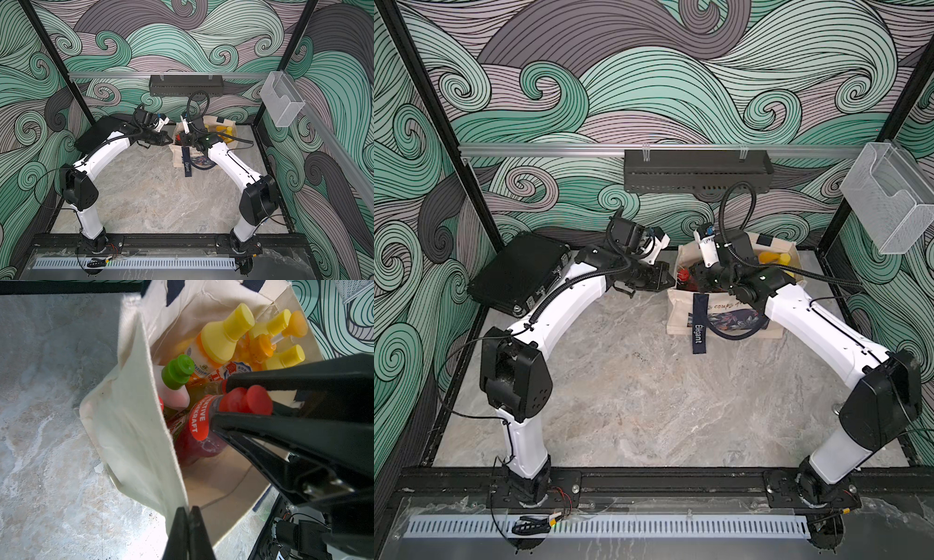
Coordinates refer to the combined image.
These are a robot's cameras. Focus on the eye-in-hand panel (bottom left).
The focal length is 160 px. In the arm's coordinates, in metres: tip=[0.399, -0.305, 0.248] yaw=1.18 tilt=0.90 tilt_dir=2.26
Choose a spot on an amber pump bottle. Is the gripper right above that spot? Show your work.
Amber pump bottle: at (262, 344)
Going straight down, the gripper lands at: (171, 506)
Offset right in the picture ~ 0.147 m
Offset up in the picture ~ 0.195 m
Picture right, in the arm's axes = (cos(yaw), sin(yaw)) = (cos(1.18), sin(1.18)) = (0.381, 0.925)
Picture up, in the arm's axes = (-sin(yaw), cos(yaw)) = (-0.925, 0.381)
Move = offset right * picture right + offset up * picture up = 0.147 * (0.381, 0.925) + 0.195 * (-0.925, 0.381) = (-0.124, 0.210) m
New position = tip + move = (0.399, -0.305) + (-0.124, 0.210) = (0.275, -0.095) m
Length of the move = sqrt((-0.124)**2 + 0.210**2) = 0.244 m
Lined up (within 0.02 m)? 0.244 >= 0.02, so no
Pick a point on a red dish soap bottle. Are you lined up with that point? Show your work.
Red dish soap bottle: at (198, 447)
Going straight down, the gripper lands at: (171, 506)
Offset right in the picture ~ 0.045 m
Offset up in the picture ~ 0.047 m
Picture right, in the arm's axes = (cos(yaw), sin(yaw)) = (cos(1.18), sin(1.18)) = (0.381, 0.925)
Picture up, in the arm's axes = (-sin(yaw), cos(yaw)) = (-0.925, 0.381)
Move = offset right * picture right + offset up * picture up = 0.045 * (0.381, 0.925) + 0.047 * (-0.925, 0.381) = (-0.026, 0.060) m
New position = tip + move = (0.399, -0.305) + (-0.026, 0.060) = (0.373, -0.245) m
Length of the move = sqrt((-0.026)**2 + 0.060**2) = 0.065 m
Lined up (within 0.02 m)? 0.065 >= 0.02, so no
